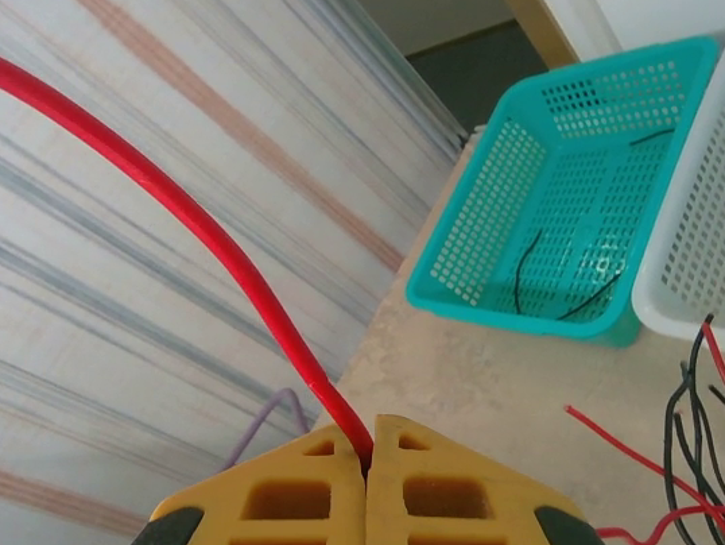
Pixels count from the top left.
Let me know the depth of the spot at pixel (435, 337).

The depth is 706mm.

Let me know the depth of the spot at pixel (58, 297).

The depth is 632mm.

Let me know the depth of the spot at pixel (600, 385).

The depth is 518mm.

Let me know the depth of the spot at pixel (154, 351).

The depth is 703mm.

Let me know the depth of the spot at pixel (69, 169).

The depth is 624mm.

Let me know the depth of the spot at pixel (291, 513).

The depth is 75mm.

